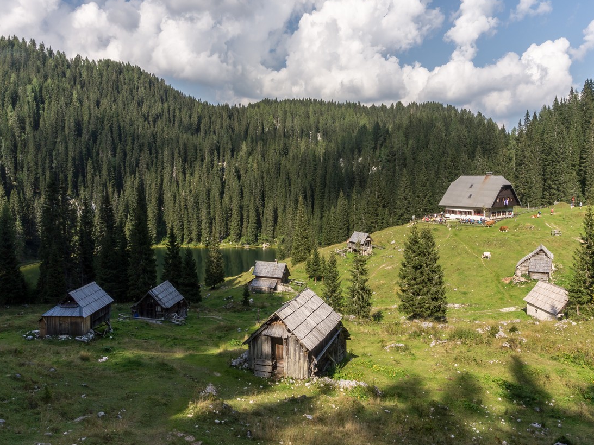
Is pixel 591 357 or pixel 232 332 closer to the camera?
pixel 591 357

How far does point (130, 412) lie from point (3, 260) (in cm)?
5508

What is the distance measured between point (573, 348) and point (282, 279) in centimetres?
5023

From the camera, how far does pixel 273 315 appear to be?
95.5ft

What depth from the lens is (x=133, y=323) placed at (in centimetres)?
4654

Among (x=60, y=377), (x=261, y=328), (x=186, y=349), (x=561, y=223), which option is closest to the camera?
(x=60, y=377)

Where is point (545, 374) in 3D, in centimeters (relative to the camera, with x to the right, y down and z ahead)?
(1849, 1133, 2683)

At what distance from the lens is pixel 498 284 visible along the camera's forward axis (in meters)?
57.2

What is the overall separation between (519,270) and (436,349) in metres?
33.4

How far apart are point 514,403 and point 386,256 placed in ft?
176

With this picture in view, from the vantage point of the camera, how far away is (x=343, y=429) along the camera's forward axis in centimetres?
1941

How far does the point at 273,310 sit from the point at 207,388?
32.8 metres

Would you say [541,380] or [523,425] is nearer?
[523,425]

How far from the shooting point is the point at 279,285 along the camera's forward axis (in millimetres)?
73019

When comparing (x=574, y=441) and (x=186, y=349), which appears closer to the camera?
(x=574, y=441)

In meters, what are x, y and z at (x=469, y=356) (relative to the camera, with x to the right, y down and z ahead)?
(14.92, 11.62, 31.30)

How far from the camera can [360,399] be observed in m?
24.7

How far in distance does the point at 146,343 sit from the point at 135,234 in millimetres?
29930

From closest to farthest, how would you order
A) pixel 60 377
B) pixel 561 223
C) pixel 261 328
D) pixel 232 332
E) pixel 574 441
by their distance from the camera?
pixel 574 441 → pixel 60 377 → pixel 261 328 → pixel 232 332 → pixel 561 223

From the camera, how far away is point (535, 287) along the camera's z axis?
46536 millimetres

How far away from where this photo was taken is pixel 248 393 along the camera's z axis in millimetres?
25949

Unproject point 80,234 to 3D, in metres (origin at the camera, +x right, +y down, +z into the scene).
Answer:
(-40.52, 2.22, 69.18)

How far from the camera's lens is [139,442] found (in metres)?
16.8
